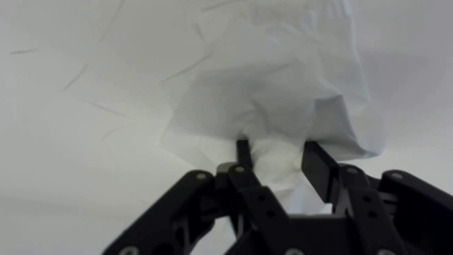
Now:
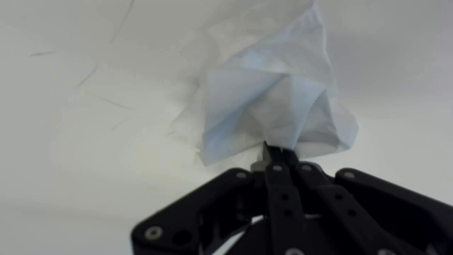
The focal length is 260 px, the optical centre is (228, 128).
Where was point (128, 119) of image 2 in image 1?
[121, 127]
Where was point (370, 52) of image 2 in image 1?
[404, 55]
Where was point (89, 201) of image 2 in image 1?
[79, 214]
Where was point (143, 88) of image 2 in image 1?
[137, 92]
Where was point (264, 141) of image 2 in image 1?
moved
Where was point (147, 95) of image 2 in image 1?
[142, 101]
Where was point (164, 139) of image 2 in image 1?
[161, 150]
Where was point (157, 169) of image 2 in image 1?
[153, 182]
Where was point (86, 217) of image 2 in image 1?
[76, 232]
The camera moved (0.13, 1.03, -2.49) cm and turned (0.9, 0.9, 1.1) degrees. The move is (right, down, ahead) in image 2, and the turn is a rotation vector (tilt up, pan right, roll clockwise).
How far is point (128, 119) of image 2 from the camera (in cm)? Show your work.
Same point in image 1: (121, 127)
Lens distortion: small
Corrected for the turn = (121, 127) rotated by (-0.9, -0.9, -1.1) degrees = (116, 133)
Parallax in y = 133 - 119 = 14 px
Pixels from centre = 133 - 128 = 5 px
Depth = (focal length * move down - pixels from centre * move ahead) / parallax = (260 * 1.03 - 5 * (-2.49)) / 14 = (267.8 - (-12.45)) / 14 = 280.25 / 14 = 20.0 cm
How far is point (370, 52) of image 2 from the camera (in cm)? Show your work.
Same point in image 1: (404, 55)
Lens distortion: small
Corrected for the turn = (404, 55) rotated by (-0.9, -0.9, -1.1) degrees = (396, 57)
Parallax in x = 396 - 370 = 26 px
Pixels from centre = 396 - 228 = 168 px
Depth = (focal length * move right - pixels from centre * move ahead) / parallax = (260 * 0.13 - 168 * (-2.49)) / 26 = (33.8 - (-418.32)) / 26 = 452.12 / 26 = 17.4 cm
